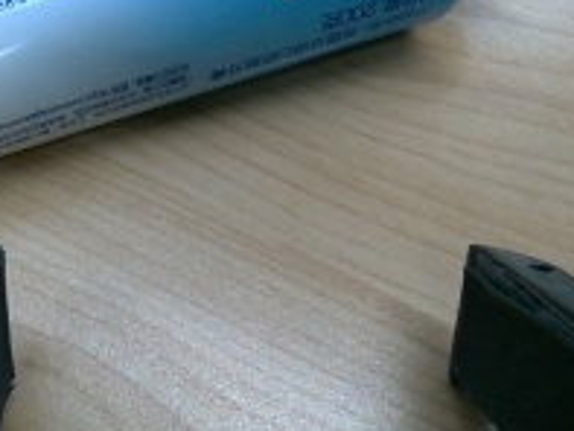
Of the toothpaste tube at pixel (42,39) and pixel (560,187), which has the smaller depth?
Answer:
The toothpaste tube at pixel (42,39) is closest.
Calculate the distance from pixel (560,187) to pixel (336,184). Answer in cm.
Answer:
I get 4.4 cm.
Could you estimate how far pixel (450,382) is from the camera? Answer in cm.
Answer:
11.1 cm or so.
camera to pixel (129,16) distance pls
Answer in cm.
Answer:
10.8 cm or so.
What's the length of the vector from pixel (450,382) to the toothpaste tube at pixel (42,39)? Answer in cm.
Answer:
9.0 cm
